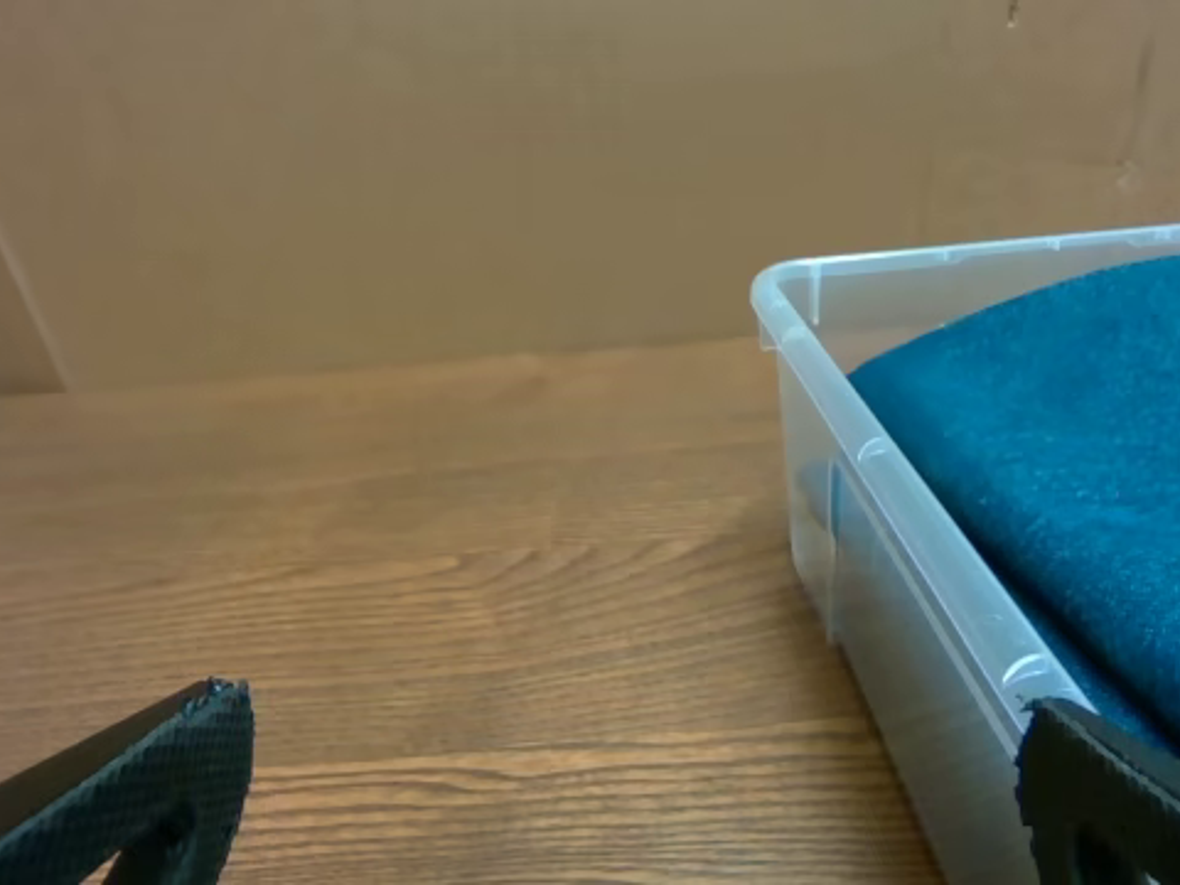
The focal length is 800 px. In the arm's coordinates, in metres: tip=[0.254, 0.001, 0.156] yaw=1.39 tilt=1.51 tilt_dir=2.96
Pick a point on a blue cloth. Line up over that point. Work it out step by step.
Blue cloth: at (1151, 426)
Where the gripper would land: below the picture
Gap right in the picture ≈ 0.150 m
Gap up in the picture ≈ 0.136 m
Picture right, in the arm's axes = (cos(yaw), sin(yaw)) = (cos(1.39), sin(1.39)) = (0.180, 0.984)
Picture up, in the arm's axes = (-sin(yaw), cos(yaw)) = (-0.984, 0.180)
Move = gap right × picture right + gap up × picture up = 0.150 × (0.180, 0.984) + 0.136 × (-0.984, 0.180) = (-0.107, 0.172) m
New position = tip + move = (0.254, 0.001) + (-0.107, 0.172) = (0.147, 0.173) m
Distance to move = √((-0.107)² + 0.172²) = 0.203 m
Lined up before moving (within 0.02 m)? 0.203 ≥ 0.02, so no
